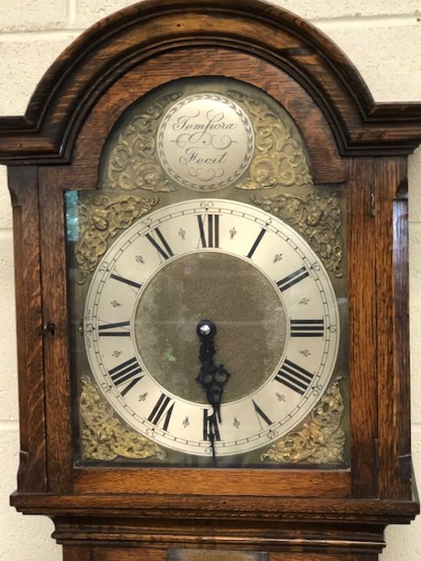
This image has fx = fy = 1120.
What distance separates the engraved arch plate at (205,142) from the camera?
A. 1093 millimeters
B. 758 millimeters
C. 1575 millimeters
A
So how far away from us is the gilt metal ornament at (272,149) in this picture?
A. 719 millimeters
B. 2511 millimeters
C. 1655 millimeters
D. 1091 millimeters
D
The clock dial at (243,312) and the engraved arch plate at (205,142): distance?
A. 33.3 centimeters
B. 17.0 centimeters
B
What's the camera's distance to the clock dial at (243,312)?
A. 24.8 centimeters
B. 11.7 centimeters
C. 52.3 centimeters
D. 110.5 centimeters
D
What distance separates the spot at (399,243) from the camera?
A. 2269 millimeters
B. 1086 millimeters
B
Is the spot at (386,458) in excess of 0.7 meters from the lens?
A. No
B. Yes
B
